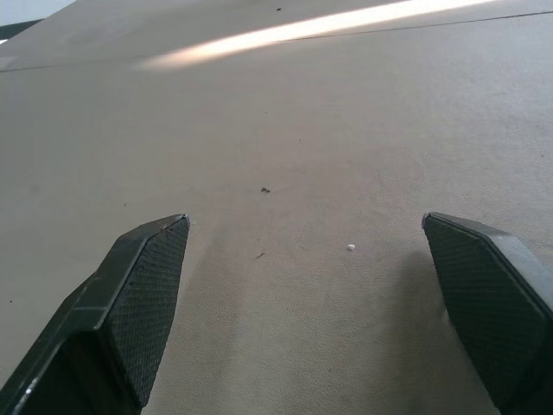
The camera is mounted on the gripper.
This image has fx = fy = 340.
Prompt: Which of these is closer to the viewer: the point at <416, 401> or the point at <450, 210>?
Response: the point at <416, 401>

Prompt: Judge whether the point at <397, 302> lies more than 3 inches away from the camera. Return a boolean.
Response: true

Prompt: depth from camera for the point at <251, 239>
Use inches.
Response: 4.7 inches

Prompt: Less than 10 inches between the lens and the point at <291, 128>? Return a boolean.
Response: true

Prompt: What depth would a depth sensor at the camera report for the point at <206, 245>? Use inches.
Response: 4.8 inches

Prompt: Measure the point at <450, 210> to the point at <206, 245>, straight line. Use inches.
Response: 3.3 inches

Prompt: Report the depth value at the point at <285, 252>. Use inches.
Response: 4.5 inches

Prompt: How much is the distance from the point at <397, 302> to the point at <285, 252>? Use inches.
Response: 1.5 inches

